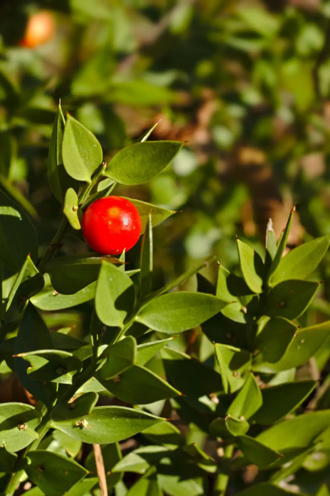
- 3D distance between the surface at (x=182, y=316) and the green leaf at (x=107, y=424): 3 centimetres.
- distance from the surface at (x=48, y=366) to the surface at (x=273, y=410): 6 centimetres.
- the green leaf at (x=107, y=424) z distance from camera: 16 centimetres.
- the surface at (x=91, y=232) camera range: 16 centimetres.
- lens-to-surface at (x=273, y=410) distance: 18 centimetres.
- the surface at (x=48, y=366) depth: 16 centimetres.
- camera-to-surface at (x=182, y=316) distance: 15 centimetres.
